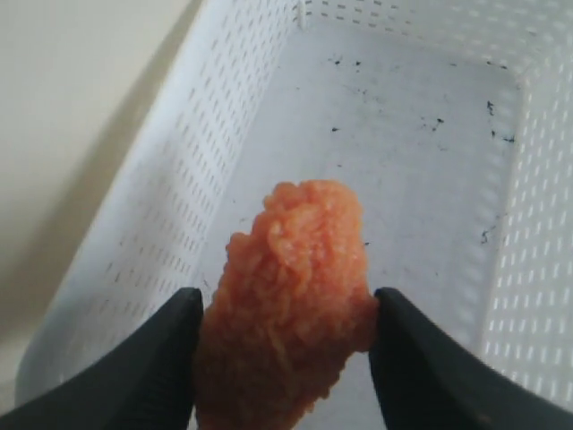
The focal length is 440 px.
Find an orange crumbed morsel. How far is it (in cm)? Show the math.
Pixel: (287, 259)
Edges: (210, 305), (376, 305)
Size in pixels = 376 − 210 = 166 px
Actual size ≈ 3.9 cm
Depth = focal length × actual size ÷ size in pixels = 440 × 3.9 ÷ 166 = 10.3 cm
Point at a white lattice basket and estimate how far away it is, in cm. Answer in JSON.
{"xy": [431, 116], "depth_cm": 22.2}
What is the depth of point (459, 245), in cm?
20.2
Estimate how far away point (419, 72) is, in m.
0.228
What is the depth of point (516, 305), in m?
0.180
